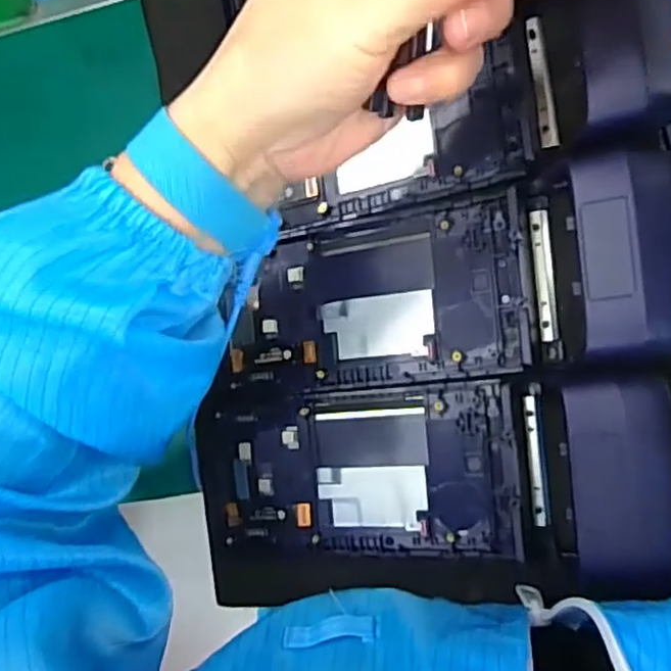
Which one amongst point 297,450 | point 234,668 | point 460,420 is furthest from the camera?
point 297,450

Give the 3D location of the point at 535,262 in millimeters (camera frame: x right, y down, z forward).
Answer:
(90, -32, 311)

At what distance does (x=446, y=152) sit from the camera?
32.5 centimetres

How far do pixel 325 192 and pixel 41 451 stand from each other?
0.595 feet

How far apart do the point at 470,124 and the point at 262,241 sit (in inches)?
4.50

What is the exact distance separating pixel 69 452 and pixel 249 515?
0.374ft

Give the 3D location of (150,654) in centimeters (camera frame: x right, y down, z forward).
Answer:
(-8.8, 15.2, 32.0)

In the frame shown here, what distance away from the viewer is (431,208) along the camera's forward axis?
12.81 inches

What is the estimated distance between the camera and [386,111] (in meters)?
0.26

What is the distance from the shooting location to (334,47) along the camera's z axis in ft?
0.73

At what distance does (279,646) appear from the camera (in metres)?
0.27

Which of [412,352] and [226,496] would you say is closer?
[412,352]

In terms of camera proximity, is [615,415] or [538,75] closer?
[615,415]

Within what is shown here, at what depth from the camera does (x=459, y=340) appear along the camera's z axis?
0.32 metres

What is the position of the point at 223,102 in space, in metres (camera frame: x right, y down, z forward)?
(-0.038, -0.078, 0.237)

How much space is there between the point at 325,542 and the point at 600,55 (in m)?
0.24

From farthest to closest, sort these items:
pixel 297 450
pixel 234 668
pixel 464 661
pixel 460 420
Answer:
pixel 297 450
pixel 460 420
pixel 234 668
pixel 464 661

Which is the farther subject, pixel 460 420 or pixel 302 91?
pixel 460 420

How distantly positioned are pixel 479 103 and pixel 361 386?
5.58 inches

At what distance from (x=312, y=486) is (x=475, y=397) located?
0.10m

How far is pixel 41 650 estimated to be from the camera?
213 mm

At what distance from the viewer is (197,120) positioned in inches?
9.46

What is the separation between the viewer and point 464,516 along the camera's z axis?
313 mm
